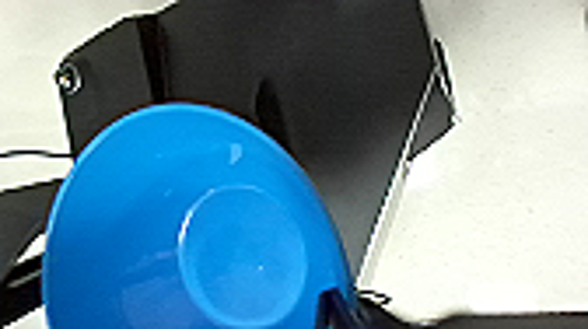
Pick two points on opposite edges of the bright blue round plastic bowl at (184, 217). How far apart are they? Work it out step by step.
Physical span ≈ 13.8 cm
Endpoints: (50, 217), (327, 217)
Apparent span = 327 − 50 = 277 px
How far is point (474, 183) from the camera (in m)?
0.644
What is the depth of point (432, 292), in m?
0.705
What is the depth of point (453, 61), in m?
0.619
